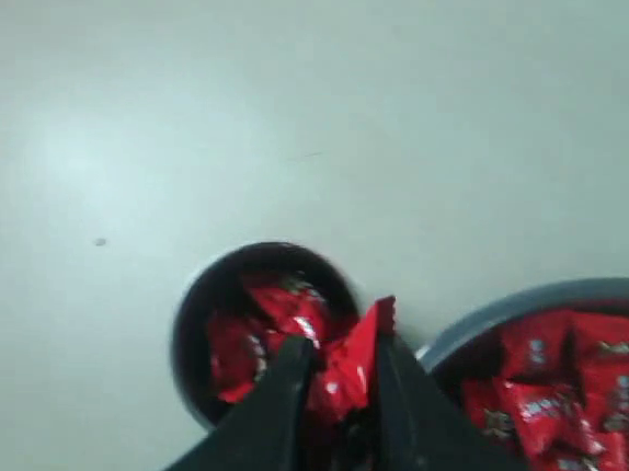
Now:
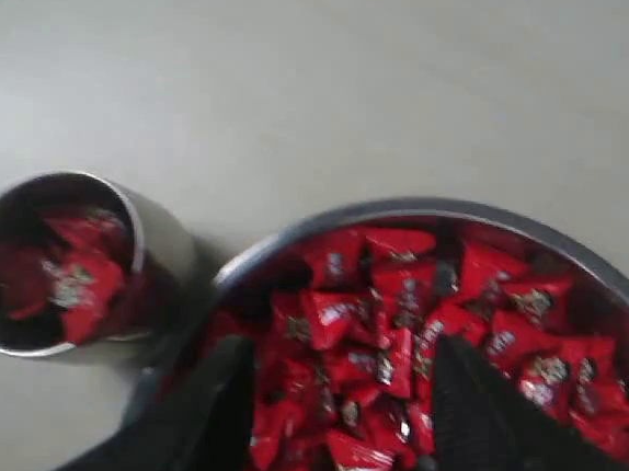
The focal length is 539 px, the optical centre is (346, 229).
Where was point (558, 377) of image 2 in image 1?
out of view
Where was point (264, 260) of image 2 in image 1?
[457, 342]
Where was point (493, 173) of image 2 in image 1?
out of view
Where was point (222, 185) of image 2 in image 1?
[387, 255]
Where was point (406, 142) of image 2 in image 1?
[582, 217]
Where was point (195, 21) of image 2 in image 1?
[356, 88]
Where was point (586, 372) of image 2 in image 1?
out of view
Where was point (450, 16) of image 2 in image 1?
[623, 88]
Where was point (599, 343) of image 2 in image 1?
out of view
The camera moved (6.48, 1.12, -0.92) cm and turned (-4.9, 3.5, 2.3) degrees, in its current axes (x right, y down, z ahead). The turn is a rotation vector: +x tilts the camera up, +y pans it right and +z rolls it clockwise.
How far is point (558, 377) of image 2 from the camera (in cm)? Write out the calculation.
In image 1: out of view, so can't triangulate
Estimated depth ≈ 22.1 cm
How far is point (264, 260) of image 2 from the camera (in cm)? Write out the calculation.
In image 1: (457, 342)
Lens distortion: small
Corrected for the turn = (457, 342) rotated by (4.9, -3.5, -2.3) degrees = (425, 290)
Disparity in x = 425 − 264 = 161 px
Pixels from centre = 425 − 346 = 79 px
Depth = (focal length × move right − pixels from centre × move ahead) / disparity = (539 × 6.48 − 79 × (-0.92)) / 161 = (3492.72 − (-72.68)) / 161 = 3565.4 / 161 = 22.1 cm
